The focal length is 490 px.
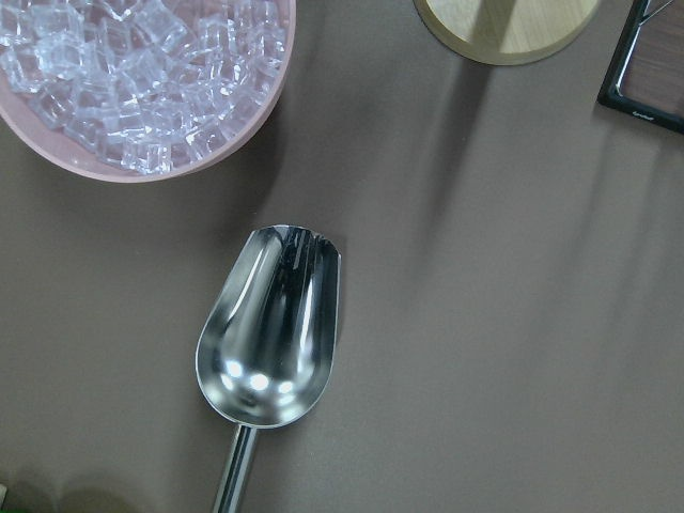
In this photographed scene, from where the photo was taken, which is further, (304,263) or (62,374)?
(62,374)

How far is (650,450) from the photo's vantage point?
1.265 feet

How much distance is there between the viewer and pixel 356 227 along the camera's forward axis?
1.280 feet

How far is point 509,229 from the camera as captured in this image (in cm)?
38.6

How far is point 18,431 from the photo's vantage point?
0.403 m

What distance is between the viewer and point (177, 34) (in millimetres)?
341

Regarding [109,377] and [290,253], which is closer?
[290,253]

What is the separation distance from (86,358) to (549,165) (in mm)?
400

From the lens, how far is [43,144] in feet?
1.006

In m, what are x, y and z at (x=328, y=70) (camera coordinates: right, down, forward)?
(-0.012, -0.145, 0.389)

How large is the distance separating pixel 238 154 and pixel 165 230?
0.085 m

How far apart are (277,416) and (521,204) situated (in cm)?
24.4

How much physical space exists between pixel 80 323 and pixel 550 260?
1.240ft

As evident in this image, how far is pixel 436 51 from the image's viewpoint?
1.265ft

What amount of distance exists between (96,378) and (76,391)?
0.79 inches

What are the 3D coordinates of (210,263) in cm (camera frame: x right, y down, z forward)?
(-10.7, 0.7, 39.5)

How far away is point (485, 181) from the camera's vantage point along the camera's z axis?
38.6 cm

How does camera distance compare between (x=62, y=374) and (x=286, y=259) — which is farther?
(x=62, y=374)

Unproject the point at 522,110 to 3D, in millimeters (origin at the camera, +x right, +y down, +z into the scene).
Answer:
(139, -112, 384)

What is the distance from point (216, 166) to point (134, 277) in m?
0.111

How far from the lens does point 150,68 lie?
0.335m
